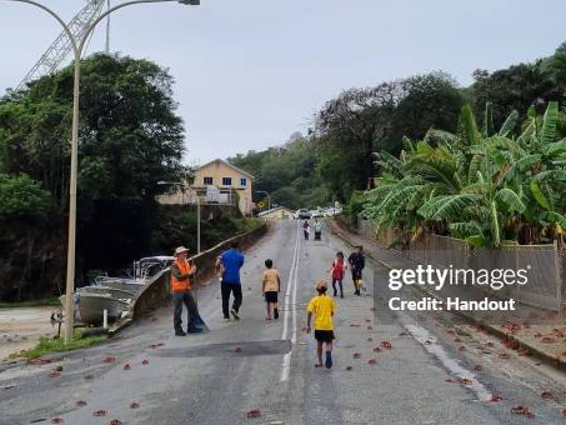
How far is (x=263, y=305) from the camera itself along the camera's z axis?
2127cm

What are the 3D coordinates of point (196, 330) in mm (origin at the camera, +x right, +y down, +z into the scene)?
(-2003, 2747, 16486)

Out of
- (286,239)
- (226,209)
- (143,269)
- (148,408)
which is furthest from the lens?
(226,209)

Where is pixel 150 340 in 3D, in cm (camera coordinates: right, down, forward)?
(-301, 291, 1614)

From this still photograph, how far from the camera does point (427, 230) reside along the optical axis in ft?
98.4

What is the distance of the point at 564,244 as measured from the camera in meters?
19.3

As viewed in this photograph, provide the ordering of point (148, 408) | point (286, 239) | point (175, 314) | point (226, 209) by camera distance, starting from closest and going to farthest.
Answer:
1. point (148, 408)
2. point (175, 314)
3. point (286, 239)
4. point (226, 209)

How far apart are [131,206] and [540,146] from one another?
119 feet

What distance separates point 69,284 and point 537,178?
1317cm

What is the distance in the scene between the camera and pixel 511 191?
63.7ft

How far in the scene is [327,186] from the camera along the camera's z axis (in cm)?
7510

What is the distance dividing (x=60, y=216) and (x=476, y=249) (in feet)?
115

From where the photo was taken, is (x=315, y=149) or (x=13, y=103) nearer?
(x=13, y=103)

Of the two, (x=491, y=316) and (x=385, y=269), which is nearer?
(x=491, y=316)

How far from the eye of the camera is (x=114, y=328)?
19.1m

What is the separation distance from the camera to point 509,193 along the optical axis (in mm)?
19401

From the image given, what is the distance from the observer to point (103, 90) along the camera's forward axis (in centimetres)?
4993

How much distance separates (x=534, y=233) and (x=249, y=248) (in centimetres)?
3369

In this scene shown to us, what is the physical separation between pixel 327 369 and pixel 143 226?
45360 mm

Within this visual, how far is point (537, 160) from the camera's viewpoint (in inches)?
799

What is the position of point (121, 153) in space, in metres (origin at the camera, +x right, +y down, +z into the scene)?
(-10.95, -4.04, 48.16)

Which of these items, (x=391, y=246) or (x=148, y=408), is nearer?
(x=148, y=408)

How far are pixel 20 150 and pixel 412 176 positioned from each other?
32.2m
